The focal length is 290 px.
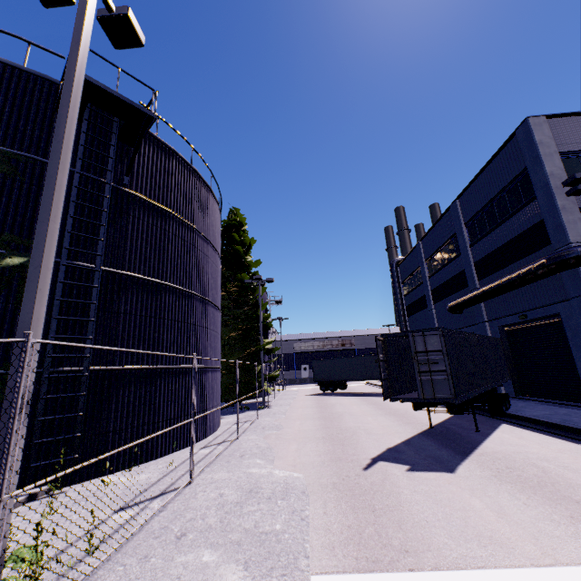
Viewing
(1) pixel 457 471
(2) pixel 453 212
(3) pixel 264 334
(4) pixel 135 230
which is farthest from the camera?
(3) pixel 264 334

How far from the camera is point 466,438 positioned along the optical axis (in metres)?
10.3

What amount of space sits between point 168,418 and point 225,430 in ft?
13.9

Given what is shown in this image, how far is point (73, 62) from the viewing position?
477 cm

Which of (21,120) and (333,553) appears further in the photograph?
(21,120)

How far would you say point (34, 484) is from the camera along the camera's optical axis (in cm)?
326

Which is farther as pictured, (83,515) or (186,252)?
(186,252)

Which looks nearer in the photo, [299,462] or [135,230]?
[299,462]

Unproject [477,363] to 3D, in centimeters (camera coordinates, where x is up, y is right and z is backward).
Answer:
(-305, 778, -1211)

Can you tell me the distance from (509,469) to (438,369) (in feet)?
9.89

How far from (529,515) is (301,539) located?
4.00 m

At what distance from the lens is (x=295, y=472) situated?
790cm

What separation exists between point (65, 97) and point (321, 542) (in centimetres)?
814

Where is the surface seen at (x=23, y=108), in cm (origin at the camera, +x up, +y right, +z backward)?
(556, -816, -887)

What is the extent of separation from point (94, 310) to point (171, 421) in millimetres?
4711

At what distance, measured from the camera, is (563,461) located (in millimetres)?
7469

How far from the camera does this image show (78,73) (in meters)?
4.77

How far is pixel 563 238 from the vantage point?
46.8 feet

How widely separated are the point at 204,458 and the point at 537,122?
74.4 ft

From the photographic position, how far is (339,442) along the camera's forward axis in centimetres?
1075

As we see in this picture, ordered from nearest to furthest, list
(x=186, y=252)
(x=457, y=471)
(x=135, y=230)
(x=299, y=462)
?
(x=457, y=471) → (x=299, y=462) → (x=135, y=230) → (x=186, y=252)

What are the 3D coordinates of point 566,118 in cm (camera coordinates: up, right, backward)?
(947, 1516, -1598)

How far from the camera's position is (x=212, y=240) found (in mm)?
15406
